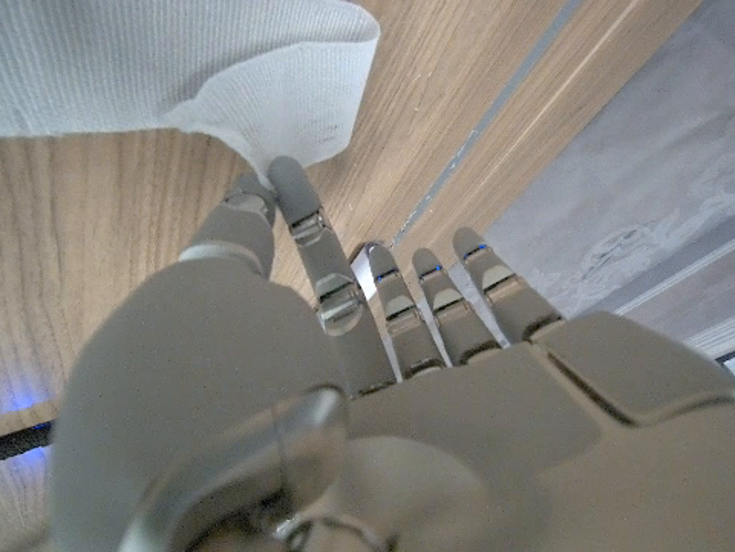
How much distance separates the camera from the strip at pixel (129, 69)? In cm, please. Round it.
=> 12 cm
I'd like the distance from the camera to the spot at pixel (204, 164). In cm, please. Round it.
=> 17 cm
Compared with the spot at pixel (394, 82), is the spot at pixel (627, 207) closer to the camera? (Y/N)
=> N
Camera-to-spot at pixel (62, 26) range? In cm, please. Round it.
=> 10 cm
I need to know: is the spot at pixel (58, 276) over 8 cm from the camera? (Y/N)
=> Y
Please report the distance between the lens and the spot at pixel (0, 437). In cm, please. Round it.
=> 23 cm
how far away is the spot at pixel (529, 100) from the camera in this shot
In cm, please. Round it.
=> 31 cm
